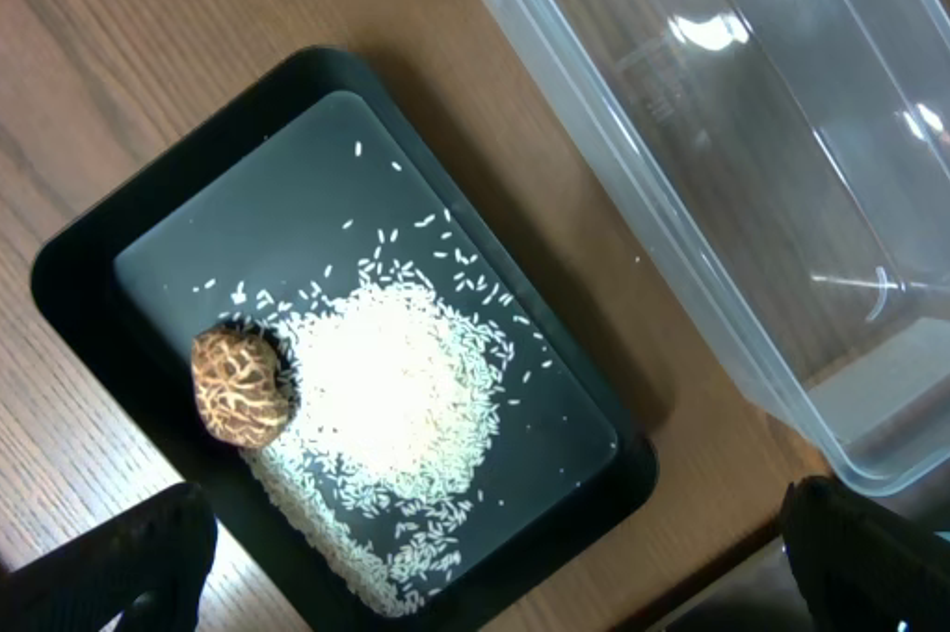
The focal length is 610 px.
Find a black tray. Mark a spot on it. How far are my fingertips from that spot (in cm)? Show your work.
Where the fingertips would meet: pixel (494, 512), depth ≈ 9.5 cm
Black tray: pixel (164, 238), depth ≈ 31.2 cm
Forward = object depth - fingertip depth = 31.2 - 9.5 = 21.7 cm
Right of the fingertips ≈ -17.4 cm
Down from the fingertips ≈ -6.5 cm
Distance = √(forward² + right² + down²) = √(21.7² + (-17.4)² + (-6.5)²) = 28.6 cm
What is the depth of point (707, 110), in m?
0.326
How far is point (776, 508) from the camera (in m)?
0.347
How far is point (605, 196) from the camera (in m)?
0.328
